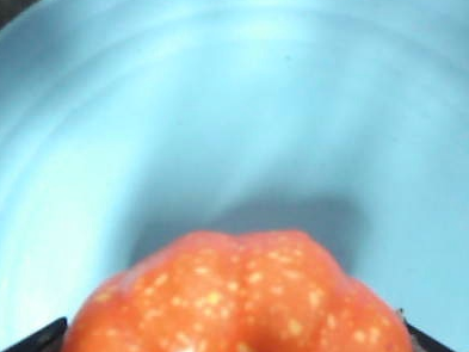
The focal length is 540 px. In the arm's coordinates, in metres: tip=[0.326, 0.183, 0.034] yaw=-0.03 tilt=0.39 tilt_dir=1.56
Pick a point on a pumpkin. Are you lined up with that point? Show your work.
Pumpkin: pixel (233, 351)
Spot straight below the gripper: (229, 332)
Error right in the image ≈ 0.000 m
Error up in the image ≈ 0.004 m
Image right, in the arm's axes = (cos(yaw), sin(yaw)) = (cos(-0.03), sin(-0.03)) = (1.000, -0.030)
Image up, in the arm's axes = (-sin(yaw), cos(yaw)) = (0.030, 1.000)
Move = error right × image right + error up × image up = 0.000 × (1.000, -0.030) + 0.004 × (0.030, 1.000) = (0.000, 0.004) m
Target = tip + move = (0.326, 0.183) + (0.000, 0.004) = (0.326, 0.187) m
Distance to move = √(0.000² + 0.004²) = 0.004 m
Lined up (within 0.02 m)? 0.004 < 0.02, so yes
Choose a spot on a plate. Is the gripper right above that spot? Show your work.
Plate: pixel (233, 100)
Spot straight below the gripper: (229, 332)
Error right in the image ≈ 0.000 m
Error up in the image ≈ 0.062 m
Image right, in the arm's axes = (cos(yaw), sin(yaw)) = (cos(-0.03), sin(-0.03)) = (1.000, -0.030)
Image up, in the arm's axes = (-sin(yaw), cos(yaw)) = (0.030, 1.000)
Move = error right × image right + error up × image up = 0.000 × (1.000, -0.030) + 0.062 × (0.030, 1.000) = (0.002, 0.062) m
Target = tip + move = (0.326, 0.183) + (0.002, 0.062) = (0.328, 0.245) m
Distance to move = √(0.002² + 0.062²) = 0.062 m
Lined up (within 0.02 m)? 0.062 ≥ 0.02, so no
